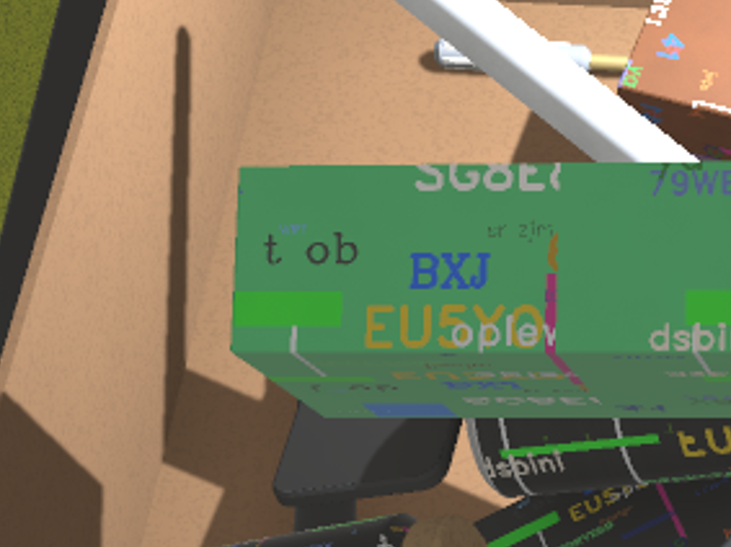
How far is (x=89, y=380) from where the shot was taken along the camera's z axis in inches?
51.71

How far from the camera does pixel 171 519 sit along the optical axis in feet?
4.688

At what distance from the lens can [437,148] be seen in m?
1.563

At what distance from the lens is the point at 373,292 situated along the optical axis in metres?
1.162

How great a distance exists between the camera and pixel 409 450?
4.480 feet

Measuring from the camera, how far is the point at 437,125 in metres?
1.573

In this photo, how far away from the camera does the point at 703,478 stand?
1329 millimetres
